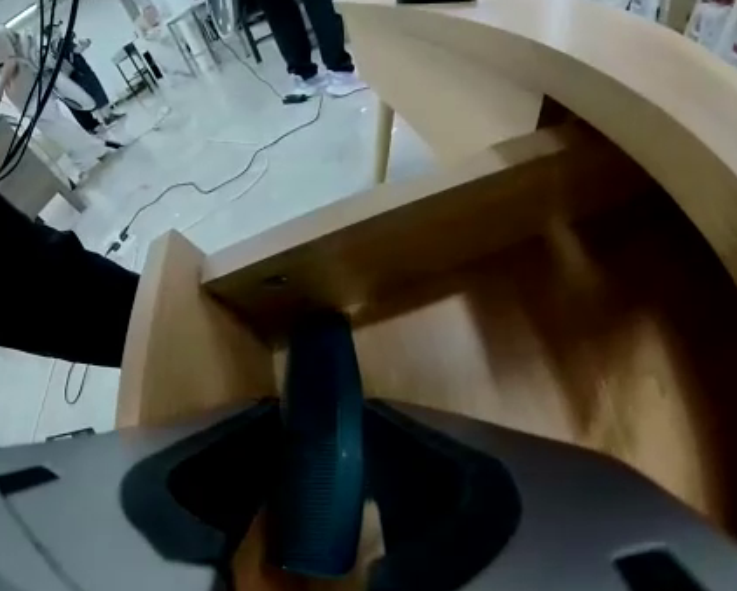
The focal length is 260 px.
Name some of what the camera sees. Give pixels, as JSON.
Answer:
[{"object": "open drawer", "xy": [165, 338]}]

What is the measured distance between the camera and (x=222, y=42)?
1.95 meters

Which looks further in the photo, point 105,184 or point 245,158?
point 105,184

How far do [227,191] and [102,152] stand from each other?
184.5 centimetres

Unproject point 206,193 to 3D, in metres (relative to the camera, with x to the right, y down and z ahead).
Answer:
(-0.578, -0.369, 0.793)

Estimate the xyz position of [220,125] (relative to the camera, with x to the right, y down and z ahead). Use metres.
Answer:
(-0.761, -0.910, 1.087)

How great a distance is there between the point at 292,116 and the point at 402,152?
0.60 m

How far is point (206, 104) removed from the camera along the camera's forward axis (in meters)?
1.33

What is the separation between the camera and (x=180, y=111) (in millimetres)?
1386

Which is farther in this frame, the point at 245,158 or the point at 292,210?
the point at 245,158

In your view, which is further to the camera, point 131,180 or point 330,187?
point 131,180

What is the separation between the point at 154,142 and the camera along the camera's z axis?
3.821 ft

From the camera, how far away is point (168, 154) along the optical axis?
1.03m

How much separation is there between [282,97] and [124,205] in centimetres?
99.8

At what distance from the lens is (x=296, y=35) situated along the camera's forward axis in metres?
0.93

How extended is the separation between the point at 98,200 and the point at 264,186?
3.905 ft

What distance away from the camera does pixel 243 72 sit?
1.61m

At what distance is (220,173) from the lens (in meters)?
0.84
